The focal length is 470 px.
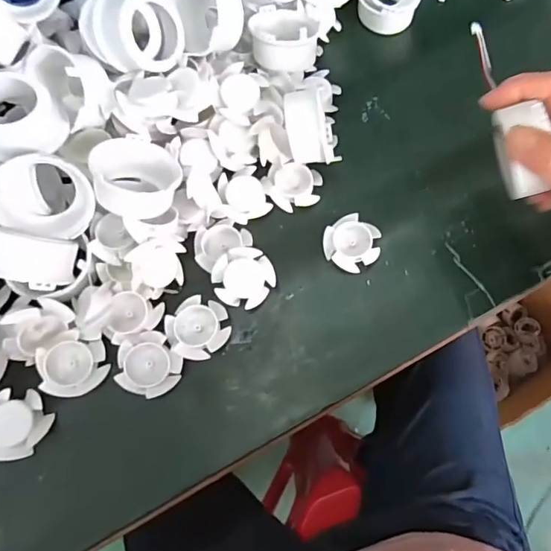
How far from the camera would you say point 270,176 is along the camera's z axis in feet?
1.187

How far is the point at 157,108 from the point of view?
12.91 inches

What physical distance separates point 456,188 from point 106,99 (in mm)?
256

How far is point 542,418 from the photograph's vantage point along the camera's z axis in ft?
3.091

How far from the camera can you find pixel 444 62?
396 millimetres

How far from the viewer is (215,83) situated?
340 millimetres

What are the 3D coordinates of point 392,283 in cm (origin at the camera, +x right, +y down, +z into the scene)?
(8.7, 0.6, 34.0)

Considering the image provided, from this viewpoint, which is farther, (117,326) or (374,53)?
(374,53)

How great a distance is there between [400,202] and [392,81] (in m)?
0.118

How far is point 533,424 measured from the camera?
93.9 cm

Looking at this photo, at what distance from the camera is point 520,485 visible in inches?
36.31

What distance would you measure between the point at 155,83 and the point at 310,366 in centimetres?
21.9

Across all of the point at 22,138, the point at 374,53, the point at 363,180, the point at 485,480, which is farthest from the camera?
the point at 485,480

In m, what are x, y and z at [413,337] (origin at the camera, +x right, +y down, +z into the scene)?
(0.101, 0.045, 0.331)

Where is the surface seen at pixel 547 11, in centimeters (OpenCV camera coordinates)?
(25.1, -24.4, 39.8)

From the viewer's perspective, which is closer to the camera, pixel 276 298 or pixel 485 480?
pixel 276 298

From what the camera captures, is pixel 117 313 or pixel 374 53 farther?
pixel 374 53

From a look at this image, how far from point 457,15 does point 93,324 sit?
39.3 cm

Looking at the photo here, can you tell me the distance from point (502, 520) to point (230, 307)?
367 millimetres

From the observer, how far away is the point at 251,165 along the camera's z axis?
1.177ft

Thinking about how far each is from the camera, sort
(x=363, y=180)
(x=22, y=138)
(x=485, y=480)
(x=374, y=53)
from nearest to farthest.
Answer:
(x=22, y=138)
(x=363, y=180)
(x=374, y=53)
(x=485, y=480)

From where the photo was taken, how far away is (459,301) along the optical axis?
330 millimetres

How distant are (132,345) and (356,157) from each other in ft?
0.697
